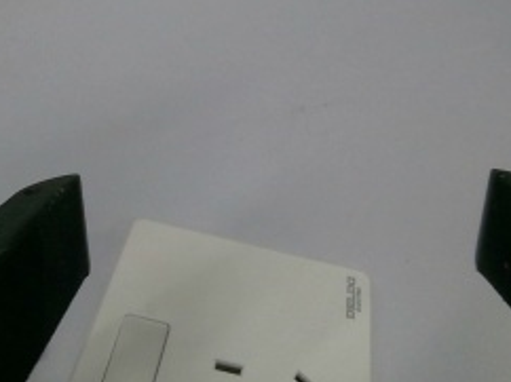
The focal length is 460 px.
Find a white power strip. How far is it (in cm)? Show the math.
Location: (231, 347)
Edges: (96, 320), (368, 320)
Span in the image = 368 - 96 = 272 px
True span ≈ 8.5 cm
Depth = focal length × true span / span in the image = 460 × 8.5 / 272 = 14.4 cm
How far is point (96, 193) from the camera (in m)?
0.191
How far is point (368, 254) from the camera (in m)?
0.192
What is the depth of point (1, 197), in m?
0.184
